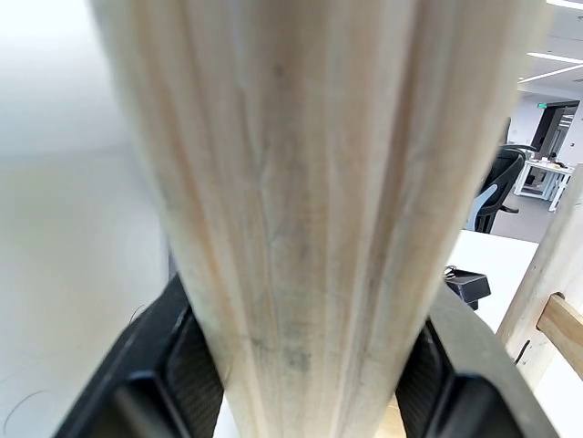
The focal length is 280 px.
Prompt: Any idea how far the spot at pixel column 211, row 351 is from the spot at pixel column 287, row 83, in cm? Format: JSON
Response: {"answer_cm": 6.2}

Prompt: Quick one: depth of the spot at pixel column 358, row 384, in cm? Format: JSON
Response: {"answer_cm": 6.8}

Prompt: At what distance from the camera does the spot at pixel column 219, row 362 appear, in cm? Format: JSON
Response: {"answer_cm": 6.8}

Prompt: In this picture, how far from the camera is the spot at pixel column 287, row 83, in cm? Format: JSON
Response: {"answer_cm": 5.5}

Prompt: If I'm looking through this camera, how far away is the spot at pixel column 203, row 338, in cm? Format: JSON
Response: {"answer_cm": 6.3}

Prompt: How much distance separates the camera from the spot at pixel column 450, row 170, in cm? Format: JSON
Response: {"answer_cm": 5.9}

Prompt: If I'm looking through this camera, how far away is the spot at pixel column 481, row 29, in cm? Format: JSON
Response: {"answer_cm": 6.5}

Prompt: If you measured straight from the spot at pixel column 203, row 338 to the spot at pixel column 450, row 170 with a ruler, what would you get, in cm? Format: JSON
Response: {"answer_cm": 6.6}

